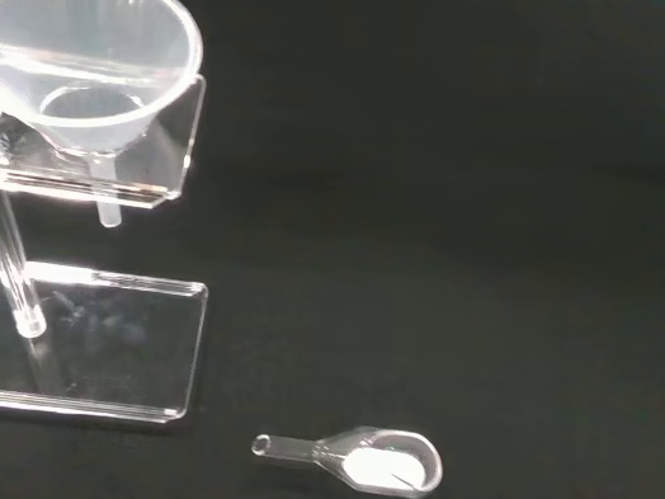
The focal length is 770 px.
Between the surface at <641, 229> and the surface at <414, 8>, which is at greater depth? surface at <414, 8>
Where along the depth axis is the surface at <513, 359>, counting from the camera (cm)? 50.7
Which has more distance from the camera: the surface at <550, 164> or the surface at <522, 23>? surface at <522, 23>
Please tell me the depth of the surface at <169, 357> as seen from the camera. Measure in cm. 47.1
